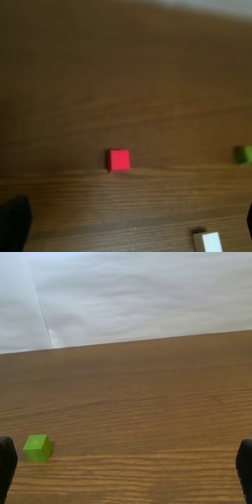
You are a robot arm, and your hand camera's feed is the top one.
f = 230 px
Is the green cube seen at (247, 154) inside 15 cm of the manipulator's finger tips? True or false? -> false
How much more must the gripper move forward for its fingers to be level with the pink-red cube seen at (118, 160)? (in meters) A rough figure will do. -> That'd be 0.19 m.
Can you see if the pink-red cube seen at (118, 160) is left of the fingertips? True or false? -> true
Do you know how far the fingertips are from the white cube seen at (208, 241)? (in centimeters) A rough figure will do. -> 27 cm away.
